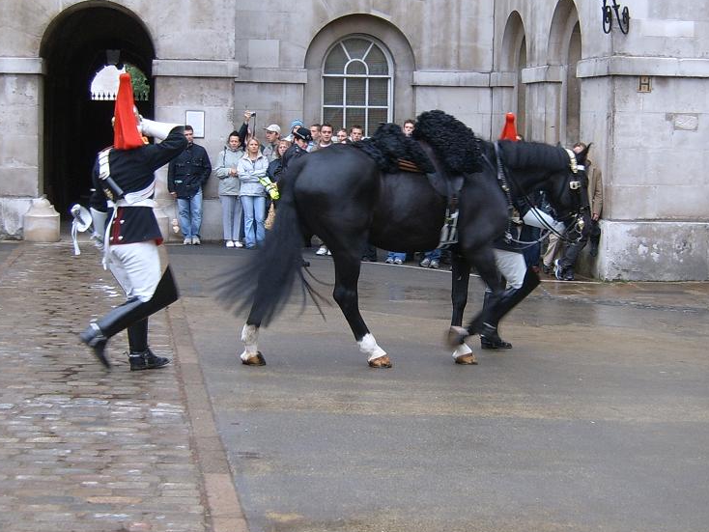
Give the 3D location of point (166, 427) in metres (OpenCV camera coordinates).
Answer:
(-1.07, 0.92, 7.86)

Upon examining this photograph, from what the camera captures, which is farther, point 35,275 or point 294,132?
point 294,132

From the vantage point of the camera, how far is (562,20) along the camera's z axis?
1910 cm

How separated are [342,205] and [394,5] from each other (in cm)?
1273

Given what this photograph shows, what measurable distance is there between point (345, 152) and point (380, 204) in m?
0.46

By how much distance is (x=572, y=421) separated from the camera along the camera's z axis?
8443 mm

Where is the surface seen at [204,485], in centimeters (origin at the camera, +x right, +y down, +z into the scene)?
(-72, 105, 662)

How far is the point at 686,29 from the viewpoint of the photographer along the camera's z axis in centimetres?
1672

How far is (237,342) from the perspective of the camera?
36.4 ft

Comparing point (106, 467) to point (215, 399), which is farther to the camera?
point (215, 399)

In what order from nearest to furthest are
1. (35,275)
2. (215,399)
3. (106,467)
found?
(106,467), (215,399), (35,275)

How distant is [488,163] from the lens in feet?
34.7

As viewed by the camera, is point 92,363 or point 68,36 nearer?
point 92,363

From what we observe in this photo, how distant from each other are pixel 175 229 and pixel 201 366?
34.4ft

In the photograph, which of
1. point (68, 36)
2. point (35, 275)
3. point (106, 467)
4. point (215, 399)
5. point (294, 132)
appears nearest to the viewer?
point (106, 467)

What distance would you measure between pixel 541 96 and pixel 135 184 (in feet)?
37.0

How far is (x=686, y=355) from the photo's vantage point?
11277 millimetres

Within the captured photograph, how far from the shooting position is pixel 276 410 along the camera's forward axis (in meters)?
8.48

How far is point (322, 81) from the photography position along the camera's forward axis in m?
22.3

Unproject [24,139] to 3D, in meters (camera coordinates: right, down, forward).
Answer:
(-4.76, -1.82, 19.94)

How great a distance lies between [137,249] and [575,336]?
4420 mm

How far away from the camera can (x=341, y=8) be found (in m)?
21.9

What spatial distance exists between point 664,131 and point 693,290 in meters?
2.03
